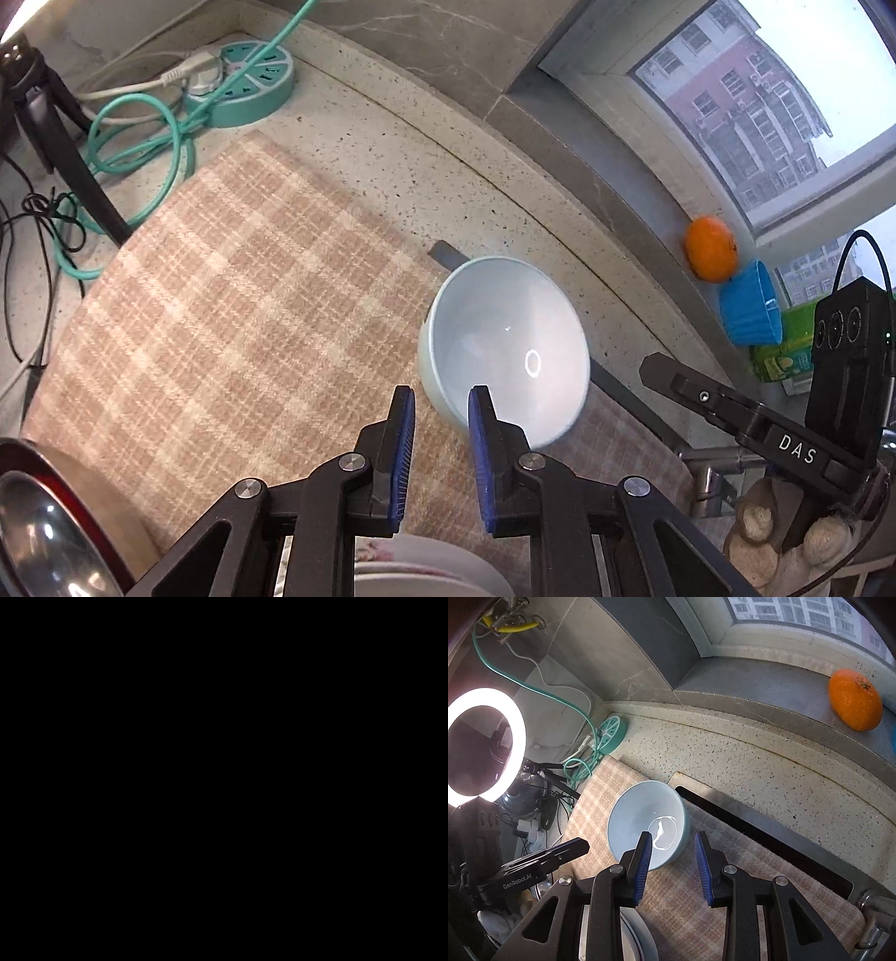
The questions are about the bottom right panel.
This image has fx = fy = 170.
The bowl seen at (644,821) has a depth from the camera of 22.9cm.
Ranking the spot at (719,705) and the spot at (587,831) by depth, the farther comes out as the spot at (587,831).
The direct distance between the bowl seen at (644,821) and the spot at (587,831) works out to 17.9cm.
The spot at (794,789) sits 20.2cm from the camera.
